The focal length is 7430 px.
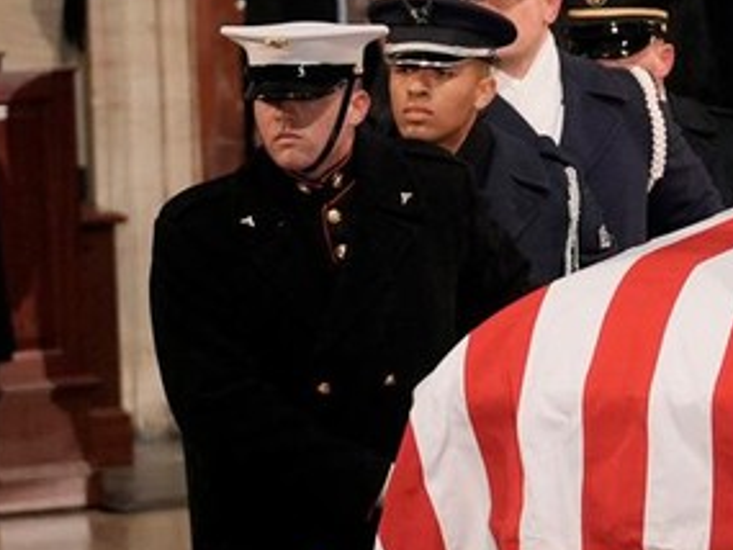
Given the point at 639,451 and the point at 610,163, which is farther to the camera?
the point at 610,163

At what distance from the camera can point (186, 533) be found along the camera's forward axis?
21.0 meters

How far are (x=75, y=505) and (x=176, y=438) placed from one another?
9.42ft

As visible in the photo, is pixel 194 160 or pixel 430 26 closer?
pixel 430 26

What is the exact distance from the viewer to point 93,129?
82.1 feet

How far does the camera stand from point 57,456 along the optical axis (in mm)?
22077

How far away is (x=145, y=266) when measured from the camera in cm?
2471

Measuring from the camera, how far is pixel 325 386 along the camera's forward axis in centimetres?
1061

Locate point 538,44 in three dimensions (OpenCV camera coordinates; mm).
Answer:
(289, -386, 12480)

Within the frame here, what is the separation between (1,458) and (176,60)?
137 inches

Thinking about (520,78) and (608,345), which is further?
(520,78)

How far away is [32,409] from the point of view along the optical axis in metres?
22.0

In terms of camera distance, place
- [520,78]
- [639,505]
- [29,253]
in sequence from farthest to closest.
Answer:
1. [29,253]
2. [520,78]
3. [639,505]

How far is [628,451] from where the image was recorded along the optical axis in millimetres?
9743

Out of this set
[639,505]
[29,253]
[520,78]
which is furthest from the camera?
[29,253]

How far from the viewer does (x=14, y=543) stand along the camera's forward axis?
68.9 ft

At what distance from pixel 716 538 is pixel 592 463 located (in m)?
0.21

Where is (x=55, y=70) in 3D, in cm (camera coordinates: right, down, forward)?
(-93, -61, 2220)

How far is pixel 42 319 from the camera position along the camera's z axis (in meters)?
22.2

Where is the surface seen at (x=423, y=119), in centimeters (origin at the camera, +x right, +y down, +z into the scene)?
(9, -24, 1148)

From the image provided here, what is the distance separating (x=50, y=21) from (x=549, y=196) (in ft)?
42.4

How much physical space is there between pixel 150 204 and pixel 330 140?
47.1 feet

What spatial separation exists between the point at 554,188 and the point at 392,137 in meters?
0.44
